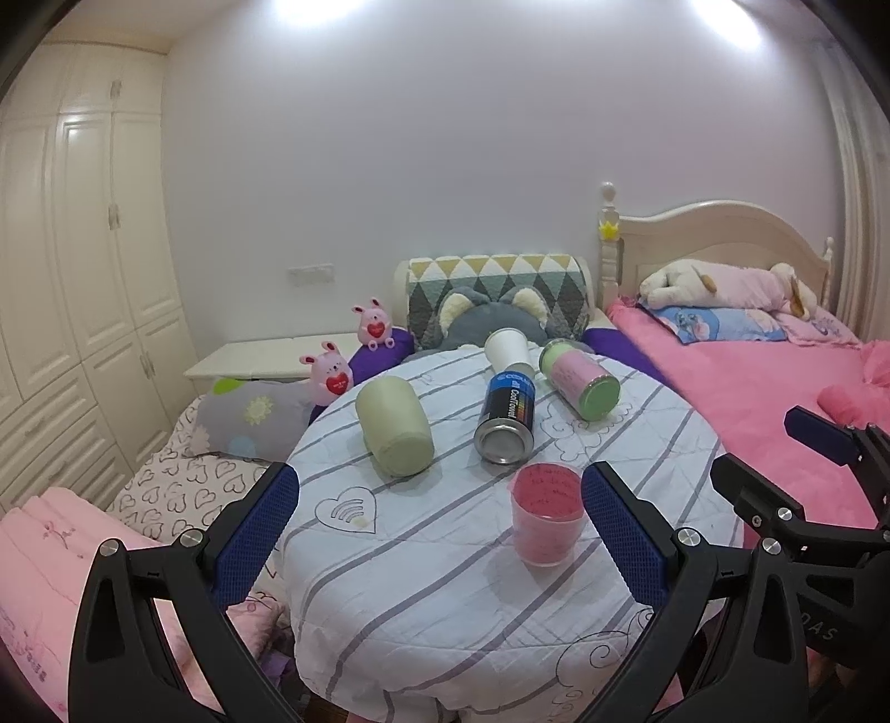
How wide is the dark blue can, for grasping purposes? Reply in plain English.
The dark blue can: about 59 mm.

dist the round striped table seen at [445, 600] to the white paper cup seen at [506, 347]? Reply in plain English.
It comes to 372 mm.

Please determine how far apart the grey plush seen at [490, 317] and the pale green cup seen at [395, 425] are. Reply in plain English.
Somewhere around 775 mm.

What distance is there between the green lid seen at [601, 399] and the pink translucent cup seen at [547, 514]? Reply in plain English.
Best guess: 219 mm.

